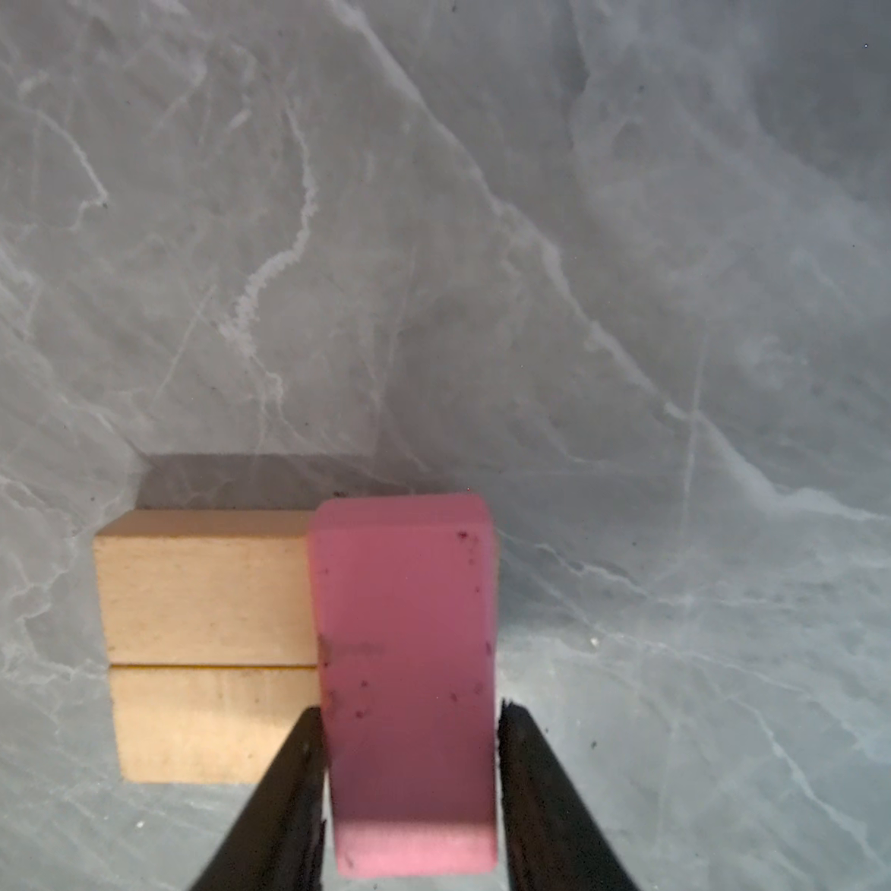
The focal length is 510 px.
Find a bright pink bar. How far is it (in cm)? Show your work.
Location: (402, 555)
Edges: (321, 690), (493, 682)
Size in the image = √((493 - 321)² + (690 - 682)²) = 172 px
Actual size ≈ 2.8 cm
Depth = focal length × actual size / size in the image = 510 × 2.8 / 172 = 8.3 cm
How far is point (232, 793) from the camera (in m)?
0.122
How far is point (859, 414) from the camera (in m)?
0.103
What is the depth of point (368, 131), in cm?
9.4
